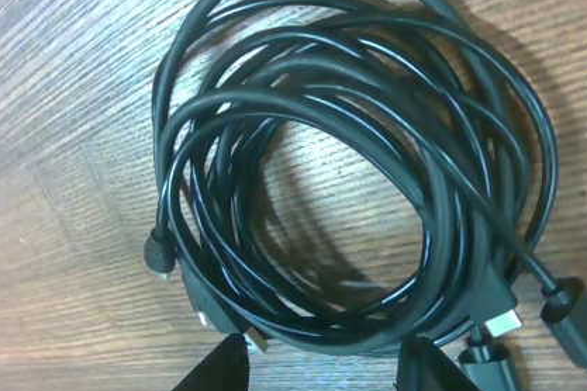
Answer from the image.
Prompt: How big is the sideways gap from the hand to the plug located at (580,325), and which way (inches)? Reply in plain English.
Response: 2.3 inches to the right, roughly.

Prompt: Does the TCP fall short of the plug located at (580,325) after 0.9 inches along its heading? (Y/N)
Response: N

